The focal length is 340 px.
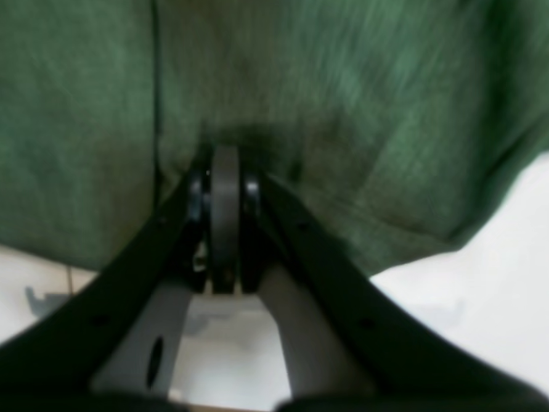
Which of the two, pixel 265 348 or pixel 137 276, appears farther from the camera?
pixel 265 348

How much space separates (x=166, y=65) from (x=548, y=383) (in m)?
0.21

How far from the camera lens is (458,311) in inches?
5.81

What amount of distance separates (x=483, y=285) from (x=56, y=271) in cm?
16.8

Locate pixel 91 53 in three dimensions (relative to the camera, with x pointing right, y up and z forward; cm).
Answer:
(-5.7, 4.8, 9.9)

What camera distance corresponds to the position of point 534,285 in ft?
0.48

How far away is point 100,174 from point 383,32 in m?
0.10

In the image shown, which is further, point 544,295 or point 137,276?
point 544,295

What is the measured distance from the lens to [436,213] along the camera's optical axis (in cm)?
12.8

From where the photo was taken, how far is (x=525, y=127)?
0.12 m

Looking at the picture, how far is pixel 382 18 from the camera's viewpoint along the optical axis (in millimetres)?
102

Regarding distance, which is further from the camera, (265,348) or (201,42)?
(265,348)

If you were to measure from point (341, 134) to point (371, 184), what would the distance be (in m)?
0.02

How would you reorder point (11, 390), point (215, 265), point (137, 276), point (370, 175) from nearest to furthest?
point (11, 390), point (137, 276), point (215, 265), point (370, 175)

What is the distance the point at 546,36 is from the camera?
107 millimetres

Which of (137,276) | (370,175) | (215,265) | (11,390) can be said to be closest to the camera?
(11,390)

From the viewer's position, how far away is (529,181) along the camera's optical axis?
0.13 m

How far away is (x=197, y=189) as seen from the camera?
0.09 metres

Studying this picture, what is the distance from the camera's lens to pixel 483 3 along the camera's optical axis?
105 millimetres

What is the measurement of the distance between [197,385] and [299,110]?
128 millimetres

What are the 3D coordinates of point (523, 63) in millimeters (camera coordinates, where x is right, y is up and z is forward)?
(74, 43, 111)

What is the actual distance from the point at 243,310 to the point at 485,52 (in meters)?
0.12

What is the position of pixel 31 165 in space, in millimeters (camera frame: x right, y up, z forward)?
(-87, 14, 110)
